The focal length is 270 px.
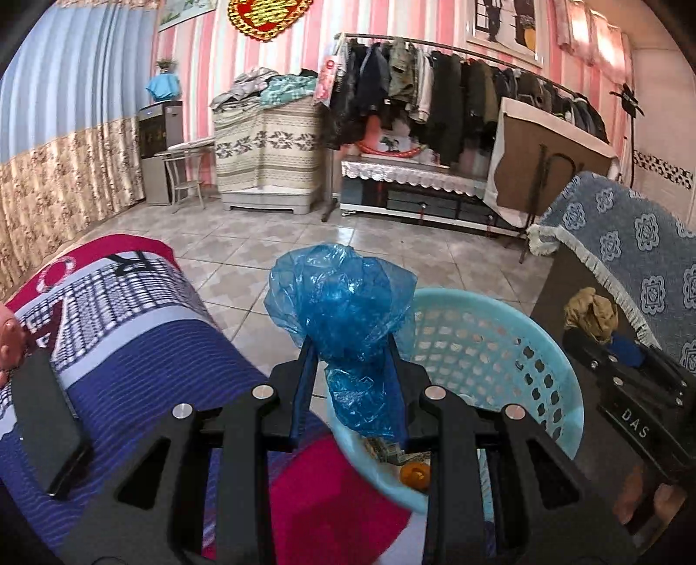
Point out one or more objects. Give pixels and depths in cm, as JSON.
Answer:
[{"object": "crumpled blue plastic bag", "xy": [339, 300], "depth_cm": 11.2}]

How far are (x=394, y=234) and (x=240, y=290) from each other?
1020 mm

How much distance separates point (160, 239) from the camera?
4.834 feet

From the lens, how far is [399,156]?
1.891m

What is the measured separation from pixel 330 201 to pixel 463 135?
1108 millimetres

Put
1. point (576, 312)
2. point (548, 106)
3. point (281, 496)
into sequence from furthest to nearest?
point (548, 106), point (576, 312), point (281, 496)

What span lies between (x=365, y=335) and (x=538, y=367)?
25.7cm

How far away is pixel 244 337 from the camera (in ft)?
2.845

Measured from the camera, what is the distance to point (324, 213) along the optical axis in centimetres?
184.7

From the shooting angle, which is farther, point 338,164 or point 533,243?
point 338,164

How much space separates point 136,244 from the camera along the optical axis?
0.338m

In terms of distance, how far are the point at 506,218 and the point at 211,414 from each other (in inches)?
71.45

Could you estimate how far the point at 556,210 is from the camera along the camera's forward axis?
1.867ft

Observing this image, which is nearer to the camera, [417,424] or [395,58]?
[417,424]

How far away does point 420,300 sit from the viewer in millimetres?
291

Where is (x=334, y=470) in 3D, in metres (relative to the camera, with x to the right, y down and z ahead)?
(-0.008, 0.119, 0.133)

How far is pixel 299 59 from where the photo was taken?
161.1 centimetres

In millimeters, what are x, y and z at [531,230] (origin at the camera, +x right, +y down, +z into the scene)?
(553, -141, 665)
